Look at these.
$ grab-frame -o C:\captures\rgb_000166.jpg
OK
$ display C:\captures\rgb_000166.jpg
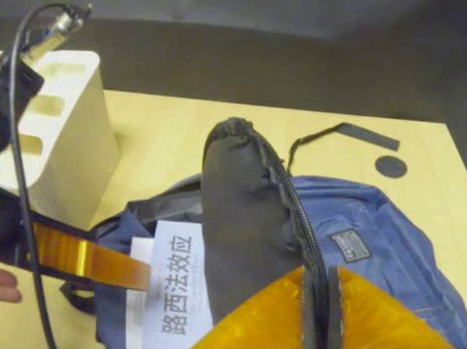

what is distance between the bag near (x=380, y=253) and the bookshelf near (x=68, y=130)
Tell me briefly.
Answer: 420 mm
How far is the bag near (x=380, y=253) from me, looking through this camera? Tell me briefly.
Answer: 393 mm.
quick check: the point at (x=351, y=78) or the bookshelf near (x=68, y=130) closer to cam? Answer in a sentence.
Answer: I'd say the bookshelf near (x=68, y=130).
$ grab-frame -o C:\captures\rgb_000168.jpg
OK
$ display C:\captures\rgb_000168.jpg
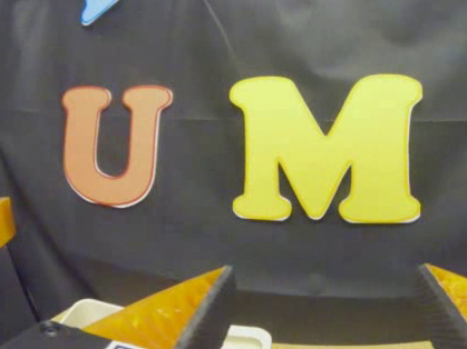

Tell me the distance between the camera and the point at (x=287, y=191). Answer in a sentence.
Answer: I'd estimate 670 mm.
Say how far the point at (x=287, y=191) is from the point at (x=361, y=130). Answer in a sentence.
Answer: It comes to 186 mm.
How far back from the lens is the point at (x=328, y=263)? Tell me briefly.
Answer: Roughly 647 mm from the viewpoint.
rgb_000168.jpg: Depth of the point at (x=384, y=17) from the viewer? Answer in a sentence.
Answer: It's roughly 570 mm from the lens.
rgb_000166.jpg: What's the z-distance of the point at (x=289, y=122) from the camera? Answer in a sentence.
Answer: It's roughly 679 mm from the lens.
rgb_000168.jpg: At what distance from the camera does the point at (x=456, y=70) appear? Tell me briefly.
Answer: Close to 533 mm.
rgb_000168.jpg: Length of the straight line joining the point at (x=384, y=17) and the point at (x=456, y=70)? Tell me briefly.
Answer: Best guess: 175 mm.
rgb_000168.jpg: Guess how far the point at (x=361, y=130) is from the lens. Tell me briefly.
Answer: 601 mm, roughly.
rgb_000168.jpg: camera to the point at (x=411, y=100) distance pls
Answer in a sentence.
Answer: That's 564 mm.
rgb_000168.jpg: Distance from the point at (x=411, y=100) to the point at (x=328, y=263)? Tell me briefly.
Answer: Estimated: 371 mm.
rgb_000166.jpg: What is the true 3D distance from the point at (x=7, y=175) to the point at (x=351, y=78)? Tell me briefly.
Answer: Somewhere around 572 mm.
